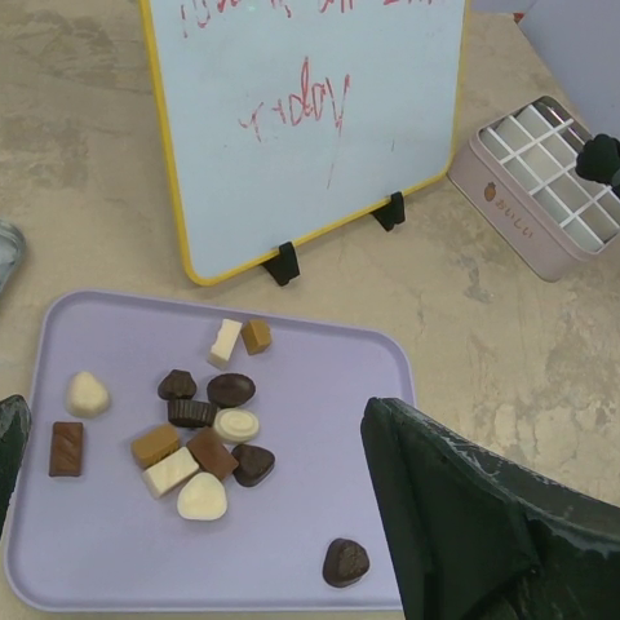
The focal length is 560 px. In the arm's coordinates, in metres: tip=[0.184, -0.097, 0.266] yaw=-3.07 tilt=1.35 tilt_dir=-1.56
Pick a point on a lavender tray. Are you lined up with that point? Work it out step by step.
Lavender tray: pixel (105, 554)
Going straight down, the gripper lands at: (114, 537)
Gap right in the image ~ -0.005 m
Gap up in the image ~ -0.011 m
Image right, in the arm's axes = (cos(yaw), sin(yaw)) = (cos(-3.07), sin(-3.07)) = (-0.997, -0.072)
Image up, in the arm's axes = (-sin(yaw), cos(yaw)) = (0.072, -0.997)
Move = gap right * image right + gap up * image up = -0.005 * (-0.997, -0.072) + (-0.011) * (0.072, -0.997) = (0.004, 0.011) m
Goal = tip + move = (0.184, -0.097) + (0.004, 0.011) = (0.188, -0.086) m
Length of the move = sqrt(0.004**2 + 0.011**2) = 0.012 m
Lined up (within 0.02 m)? 0.012 < 0.02, so yes
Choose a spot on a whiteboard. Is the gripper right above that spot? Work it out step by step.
Whiteboard: pixel (306, 84)
Going straight down, the gripper lands at: (114, 537)
Gap right in the image ~ 0.101 m
Gap up in the image ~ 0.318 m
Image right, in the arm's axes = (cos(yaw), sin(yaw)) = (cos(-3.07), sin(-3.07)) = (-0.997, -0.072)
Image up, in the arm's axes = (-sin(yaw), cos(yaw)) = (0.072, -0.997)
Move = gap right * image right + gap up * image up = 0.101 * (-0.997, -0.072) + 0.318 * (0.072, -0.997) = (-0.078, -0.324) m
Goal = tip + move = (0.184, -0.097) + (-0.078, -0.324) = (0.106, -0.421) m
Length of the move = sqrt((-0.078)**2 + (-0.324)**2) = 0.333 m
Lined up (within 0.02 m)? 0.333 >= 0.02, so no
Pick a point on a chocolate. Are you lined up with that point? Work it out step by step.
Chocolate: pixel (230, 390)
Going straight down, the gripper lands at: (114, 537)
Gap right in the image ~ 0.073 m
Gap up in the image ~ 0.103 m
Image right, in the arm's axes = (cos(yaw), sin(yaw)) = (cos(-3.07), sin(-3.07)) = (-0.997, -0.072)
Image up, in the arm's axes = (-sin(yaw), cos(yaw)) = (0.072, -0.997)
Move = gap right * image right + gap up * image up = 0.073 * (-0.997, -0.072) + 0.103 * (0.072, -0.997) = (-0.065, -0.108) m
Goal = tip + move = (0.184, -0.097) + (-0.065, -0.108) = (0.119, -0.205) m
Length of the move = sqrt((-0.065)**2 + (-0.108)**2) = 0.126 m
Lined up (within 0.02 m)? 0.126 >= 0.02, so no
